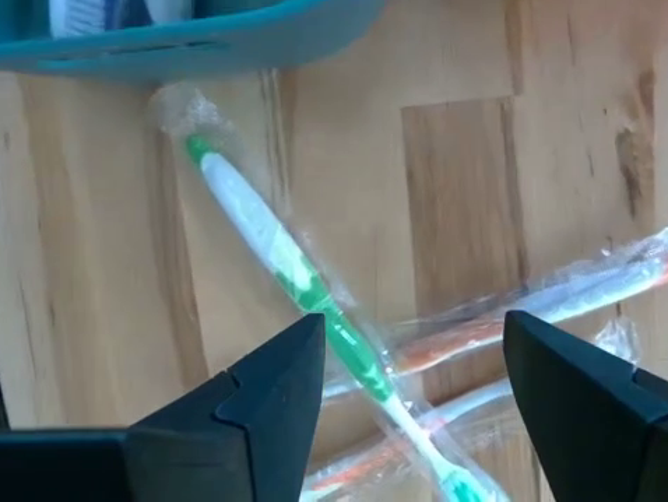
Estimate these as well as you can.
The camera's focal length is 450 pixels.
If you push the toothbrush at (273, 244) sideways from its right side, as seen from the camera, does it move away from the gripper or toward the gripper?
away from the gripper
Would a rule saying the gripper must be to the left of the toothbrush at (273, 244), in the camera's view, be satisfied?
no
